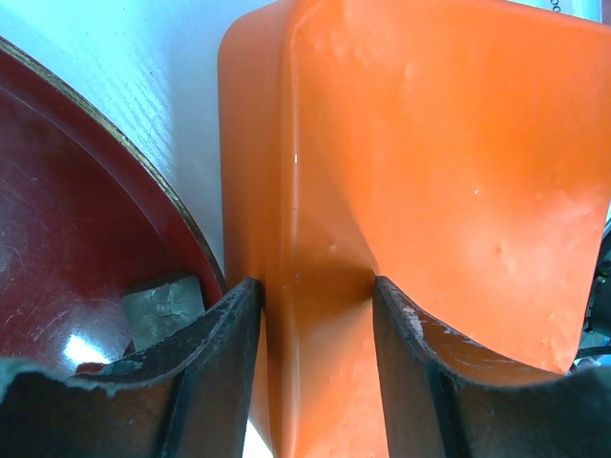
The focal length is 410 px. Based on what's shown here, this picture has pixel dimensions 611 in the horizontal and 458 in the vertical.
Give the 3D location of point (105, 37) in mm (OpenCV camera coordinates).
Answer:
(-65, -62, 136)

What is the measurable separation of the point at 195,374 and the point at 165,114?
10.9 centimetres

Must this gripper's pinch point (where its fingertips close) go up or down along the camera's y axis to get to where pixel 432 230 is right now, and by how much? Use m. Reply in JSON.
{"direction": "up", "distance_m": 0.019}

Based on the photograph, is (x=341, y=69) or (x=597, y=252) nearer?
(x=341, y=69)

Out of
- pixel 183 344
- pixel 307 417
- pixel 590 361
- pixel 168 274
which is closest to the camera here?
pixel 183 344

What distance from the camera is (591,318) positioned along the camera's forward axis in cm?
35.2

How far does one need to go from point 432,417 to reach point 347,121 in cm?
8.1

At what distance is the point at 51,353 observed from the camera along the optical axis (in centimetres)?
14.8

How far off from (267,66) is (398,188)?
2.20 inches

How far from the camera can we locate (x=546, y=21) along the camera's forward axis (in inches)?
5.77

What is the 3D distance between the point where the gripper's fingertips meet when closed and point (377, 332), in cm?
3.1

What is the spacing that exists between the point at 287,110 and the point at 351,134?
0.021m

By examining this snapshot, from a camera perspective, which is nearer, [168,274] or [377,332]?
[377,332]

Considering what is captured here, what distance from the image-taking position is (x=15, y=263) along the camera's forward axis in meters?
0.136

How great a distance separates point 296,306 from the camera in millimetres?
126

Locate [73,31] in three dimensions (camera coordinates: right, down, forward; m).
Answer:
(-0.073, -0.062, 0.131)

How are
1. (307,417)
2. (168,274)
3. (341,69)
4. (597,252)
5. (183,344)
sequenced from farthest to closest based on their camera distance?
(597,252) → (168,274) → (307,417) → (341,69) → (183,344)

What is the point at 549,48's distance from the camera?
15.1cm

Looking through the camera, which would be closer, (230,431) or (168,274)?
(230,431)

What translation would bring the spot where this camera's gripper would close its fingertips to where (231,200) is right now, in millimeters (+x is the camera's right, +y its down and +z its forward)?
(-32, -30, 8)

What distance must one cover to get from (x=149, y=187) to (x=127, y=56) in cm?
4.6

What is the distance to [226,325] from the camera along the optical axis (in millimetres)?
97

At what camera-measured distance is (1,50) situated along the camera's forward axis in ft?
0.343

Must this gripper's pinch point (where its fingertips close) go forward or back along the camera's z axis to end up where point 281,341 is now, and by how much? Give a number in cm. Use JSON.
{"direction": "back", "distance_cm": 1.8}

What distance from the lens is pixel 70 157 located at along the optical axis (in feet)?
0.448

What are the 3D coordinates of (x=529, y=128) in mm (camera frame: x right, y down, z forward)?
(89, -40, 159)

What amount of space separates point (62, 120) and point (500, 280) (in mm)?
177
